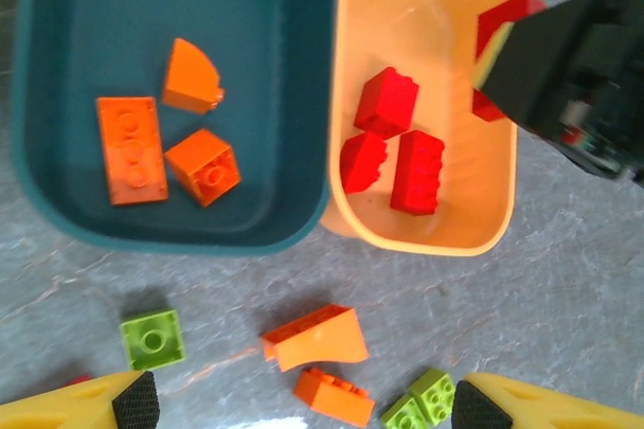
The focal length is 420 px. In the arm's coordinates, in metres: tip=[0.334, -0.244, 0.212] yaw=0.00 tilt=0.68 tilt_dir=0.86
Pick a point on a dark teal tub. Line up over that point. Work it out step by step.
Dark teal tub: at (94, 39)
Going straight down, the gripper lands at: (167, 304)
Error right in the image ~ -0.044 m
Error up in the image ~ 0.167 m
Image right, in the arm's axes = (cos(yaw), sin(yaw)) = (cos(0.00), sin(0.00)) = (1.000, 0.000)
Image up, in the arm's axes = (-sin(yaw), cos(yaw)) = (0.000, 1.000)
Move = error right * image right + error up * image up = -0.044 * (1.000, 0.000) + 0.167 * (0.000, 1.000) = (-0.044, 0.167) m
Goal = tip + move = (0.334, -0.244) + (-0.044, 0.167) = (0.290, -0.077) m
Distance to move = sqrt((-0.044)**2 + 0.167**2) = 0.173 m
Already lined up (within 0.02 m)? 0.173 >= 0.02, so no
